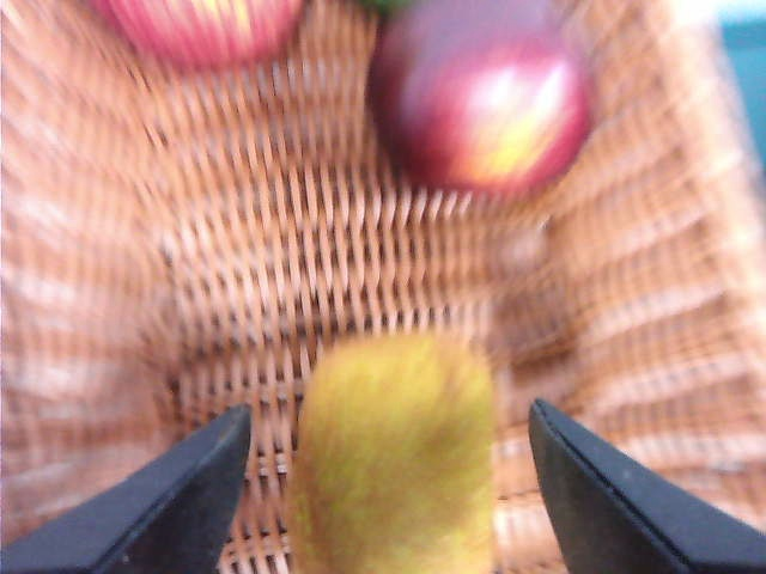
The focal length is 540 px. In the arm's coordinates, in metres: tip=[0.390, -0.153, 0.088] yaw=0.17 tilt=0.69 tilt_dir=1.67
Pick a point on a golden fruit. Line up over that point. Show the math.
Golden fruit: pixel (395, 455)
Going straight down, the gripper lands at: (395, 419)
Error right in the picture ≈ 0.000 m
Error up in the picture ≈ -0.007 m
Picture right, in the arm's axes = (cos(yaw), sin(yaw)) = (cos(0.17), sin(0.17)) = (0.986, 0.169)
Picture up, in the arm's axes = (-sin(yaw), cos(yaw)) = (-0.169, 0.986)
Move = error right * picture right + error up * picture up = 0.000 * (0.986, 0.169) + (-0.007) * (-0.169, 0.986) = (0.001, -0.007) m
Target = tip + move = (0.390, -0.153) + (0.001, -0.007) = (0.391, -0.160) m
Length of the move = sqrt(0.001^2 + (-0.007)^2) = 0.007 m
Lined up before the move (within 0.02 m)? 0.007 < 0.02, so yes
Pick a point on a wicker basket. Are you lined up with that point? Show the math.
Wicker basket: pixel (241, 264)
Going straight down, the gripper lands at: (395, 419)
Error right in the picture ≈ -0.049 m
Error up in the picture ≈ 0.055 m
Picture right, in the arm's axes = (cos(yaw), sin(yaw)) = (cos(0.17), sin(0.17)) = (0.986, 0.169)
Picture up, in the arm's axes = (-sin(yaw), cos(yaw)) = (-0.169, 0.986)
Move = error right * picture right + error up * picture up = -0.049 * (0.986, 0.169) + 0.055 * (-0.169, 0.986) = (-0.058, 0.046) m
Target = tip + move = (0.390, -0.153) + (-0.058, 0.046) = (0.332, -0.107) m
Length of the move = sqrt((-0.058)^2 + 0.046^2) = 0.074 m
Lined up (within 0.02 m)? 0.074 >= 0.02, so no
